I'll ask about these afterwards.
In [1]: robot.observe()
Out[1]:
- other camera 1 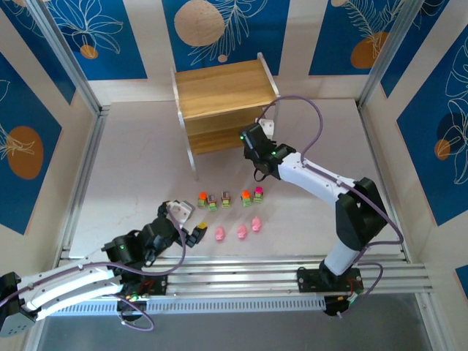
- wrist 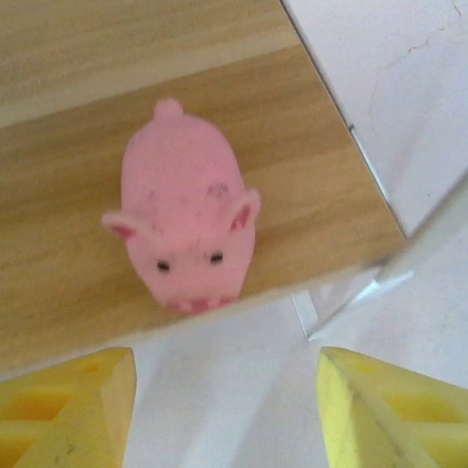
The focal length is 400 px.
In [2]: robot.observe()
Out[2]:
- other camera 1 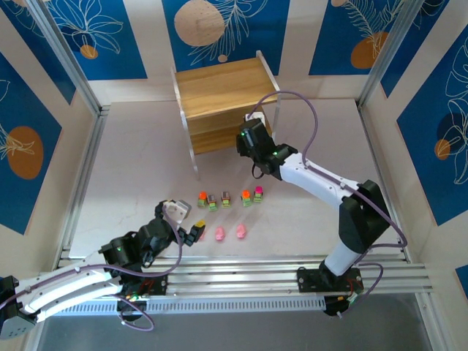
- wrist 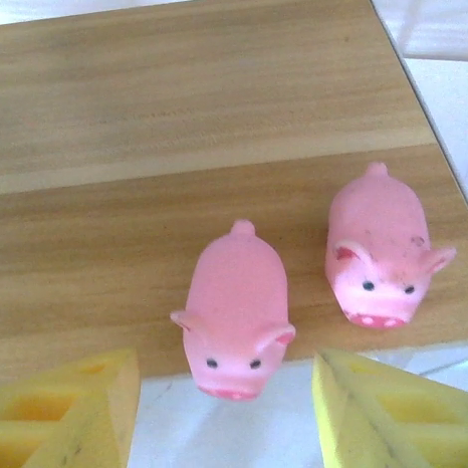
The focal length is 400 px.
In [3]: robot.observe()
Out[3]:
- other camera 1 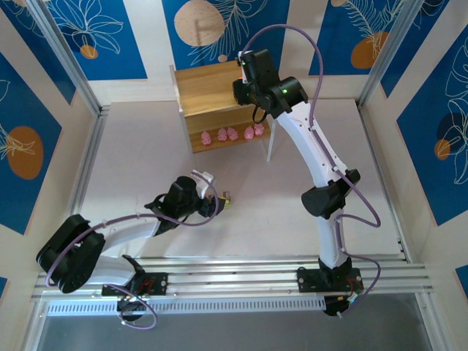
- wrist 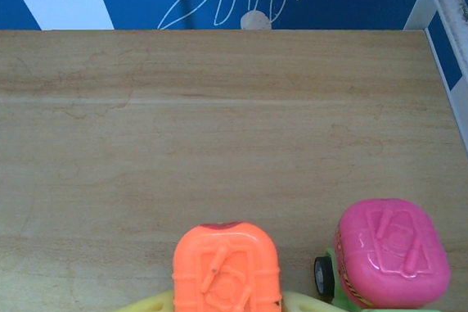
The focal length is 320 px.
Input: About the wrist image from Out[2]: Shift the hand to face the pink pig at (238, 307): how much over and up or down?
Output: right by 0.1 inches; up by 0.2 inches
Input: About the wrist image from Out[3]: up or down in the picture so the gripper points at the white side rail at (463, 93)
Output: up
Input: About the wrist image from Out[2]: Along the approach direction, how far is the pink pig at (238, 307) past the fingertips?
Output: 0.7 inches
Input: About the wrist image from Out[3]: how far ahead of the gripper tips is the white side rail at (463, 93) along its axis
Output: 2.7 inches
